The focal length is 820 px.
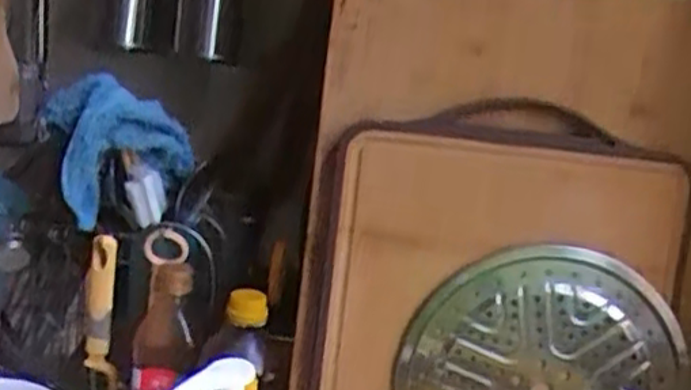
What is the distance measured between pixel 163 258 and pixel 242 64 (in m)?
0.222

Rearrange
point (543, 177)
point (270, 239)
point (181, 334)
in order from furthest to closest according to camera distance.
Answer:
point (270, 239), point (181, 334), point (543, 177)

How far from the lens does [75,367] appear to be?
832mm

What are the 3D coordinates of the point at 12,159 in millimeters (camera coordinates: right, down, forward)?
(-385, -41, 943)

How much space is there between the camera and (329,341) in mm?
710

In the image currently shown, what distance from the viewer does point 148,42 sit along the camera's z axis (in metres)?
0.895

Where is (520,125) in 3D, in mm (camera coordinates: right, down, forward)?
(141, -56, 664)

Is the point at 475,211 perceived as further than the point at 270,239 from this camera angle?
No

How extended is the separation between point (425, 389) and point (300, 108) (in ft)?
0.918

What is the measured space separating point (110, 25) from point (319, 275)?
0.396 meters

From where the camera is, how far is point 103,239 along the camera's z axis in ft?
2.614

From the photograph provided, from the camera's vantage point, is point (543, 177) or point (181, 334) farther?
point (181, 334)

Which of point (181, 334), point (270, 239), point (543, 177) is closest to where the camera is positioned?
point (543, 177)

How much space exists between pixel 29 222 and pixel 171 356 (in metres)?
0.211

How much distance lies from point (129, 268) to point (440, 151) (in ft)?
1.089

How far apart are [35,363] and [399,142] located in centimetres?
46.4

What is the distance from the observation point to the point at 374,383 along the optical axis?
0.717m

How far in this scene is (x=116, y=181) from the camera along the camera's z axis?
0.782 metres

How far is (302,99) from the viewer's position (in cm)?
76.7

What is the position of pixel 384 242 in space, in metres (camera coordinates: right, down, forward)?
(0.033, 0.040, 0.687)

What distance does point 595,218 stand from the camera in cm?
71.3

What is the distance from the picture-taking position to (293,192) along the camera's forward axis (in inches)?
31.53
